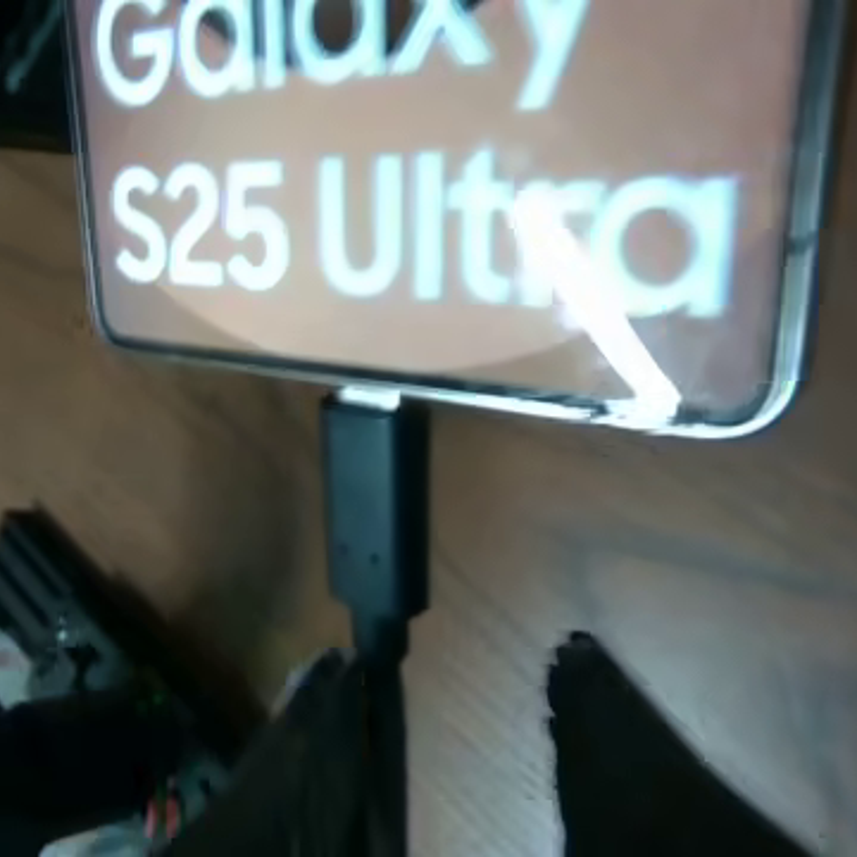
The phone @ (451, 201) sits 6.1 cm from the gripper's fingertips.
